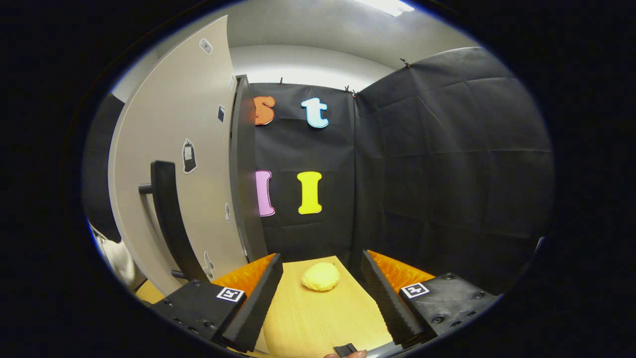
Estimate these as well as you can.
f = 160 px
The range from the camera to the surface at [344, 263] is 100.1 cm.
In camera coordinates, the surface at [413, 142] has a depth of 57.3 cm.
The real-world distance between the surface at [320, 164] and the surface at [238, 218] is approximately 65.5 cm.
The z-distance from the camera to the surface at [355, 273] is 93.4 cm.
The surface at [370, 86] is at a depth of 77.0 cm.
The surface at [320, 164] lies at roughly 92.4 cm from the camera.
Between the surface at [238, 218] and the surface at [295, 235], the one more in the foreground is the surface at [238, 218].
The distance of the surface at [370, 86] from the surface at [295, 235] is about 113.0 cm.
